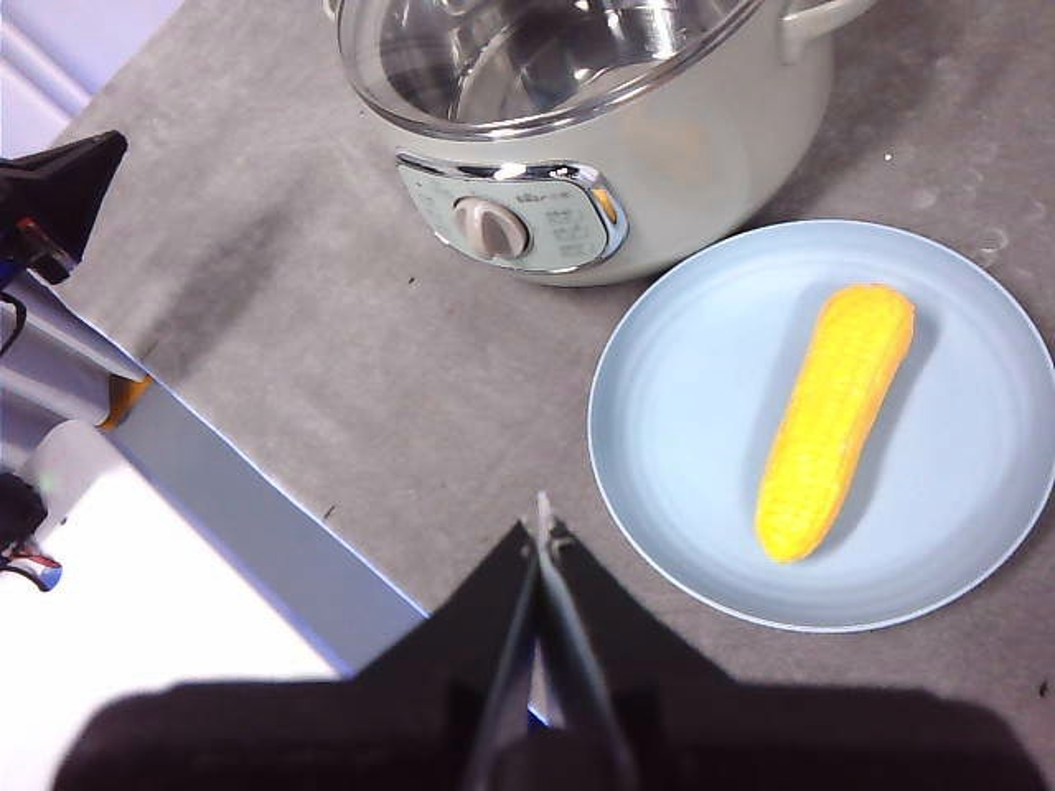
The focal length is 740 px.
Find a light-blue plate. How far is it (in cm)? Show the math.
Location: (698, 369)
Opposite edges: (821, 221), (821, 630)
Size in the image = 630 - 221 = 409 px
Physical size: about 19.7 cm
Depth = focal length * physical size / size in the image = 740 * 19.7 / 409 = 35.6 cm
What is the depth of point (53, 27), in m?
1.149
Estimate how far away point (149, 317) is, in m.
0.548
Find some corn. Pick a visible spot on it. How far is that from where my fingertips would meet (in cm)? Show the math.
Where the fingertips would meet: pixel (540, 536), depth: about 13.4 cm
Corn: pixel (862, 333), depth: about 32.4 cm
Forward = object depth - fingertip depth = 32.4 - 13.4 = 19.0 cm
Right of the fingertips: about 14.0 cm
Down from the fingertips: about -5.2 cm
Total distance = sqrt(forward^2 + right^2 + down^2) = sqrt(19.0^2 + 14.0^2 + (-5.2)^2) = 24.2 cm
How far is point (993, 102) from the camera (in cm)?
39.9
